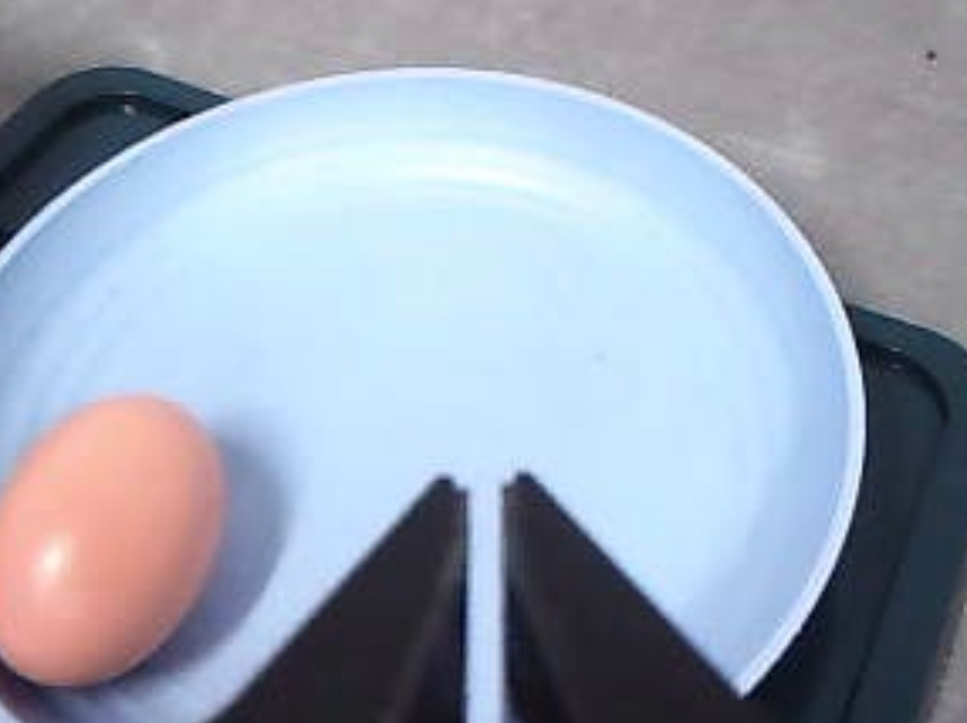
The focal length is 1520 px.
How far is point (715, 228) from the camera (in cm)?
36.0
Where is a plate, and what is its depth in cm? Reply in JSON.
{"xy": [400, 278], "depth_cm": 37.2}
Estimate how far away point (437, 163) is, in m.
0.389
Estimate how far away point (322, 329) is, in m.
0.363
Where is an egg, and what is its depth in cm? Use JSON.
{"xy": [106, 515], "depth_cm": 28.7}
